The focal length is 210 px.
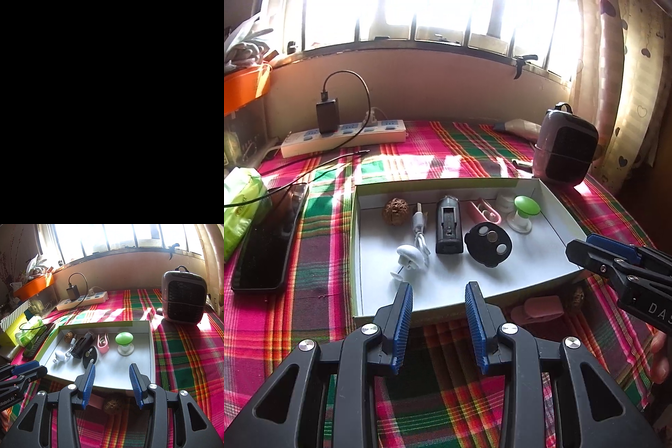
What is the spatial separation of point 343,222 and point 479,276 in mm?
157

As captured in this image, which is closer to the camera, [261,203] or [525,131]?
[261,203]

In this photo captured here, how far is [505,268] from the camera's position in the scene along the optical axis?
205 mm

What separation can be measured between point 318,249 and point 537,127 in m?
0.542

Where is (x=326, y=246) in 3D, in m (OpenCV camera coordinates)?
(-0.124, 0.022, 0.191)

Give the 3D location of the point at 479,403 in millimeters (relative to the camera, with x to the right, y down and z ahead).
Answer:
(25, 129, 113)

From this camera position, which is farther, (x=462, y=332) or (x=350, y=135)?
(x=350, y=135)

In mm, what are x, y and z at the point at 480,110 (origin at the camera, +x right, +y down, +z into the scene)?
(97, -331, 552)

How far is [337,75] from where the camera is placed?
0.372m

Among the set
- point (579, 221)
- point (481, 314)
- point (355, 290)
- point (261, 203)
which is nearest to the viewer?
point (481, 314)

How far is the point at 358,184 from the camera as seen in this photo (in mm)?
211

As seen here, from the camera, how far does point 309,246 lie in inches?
7.37

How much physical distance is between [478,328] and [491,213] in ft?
0.554

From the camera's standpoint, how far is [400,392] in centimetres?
11.3

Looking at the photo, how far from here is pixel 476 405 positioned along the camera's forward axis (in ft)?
0.365

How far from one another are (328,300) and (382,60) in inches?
20.60

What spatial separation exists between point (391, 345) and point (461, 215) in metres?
0.193

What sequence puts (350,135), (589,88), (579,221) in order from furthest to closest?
(589,88) → (350,135) → (579,221)

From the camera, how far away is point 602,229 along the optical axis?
0.287 meters

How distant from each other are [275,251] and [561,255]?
1.052 feet

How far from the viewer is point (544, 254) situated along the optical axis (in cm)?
22.6

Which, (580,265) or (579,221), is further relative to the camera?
(579,221)

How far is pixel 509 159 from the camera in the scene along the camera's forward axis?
400 mm
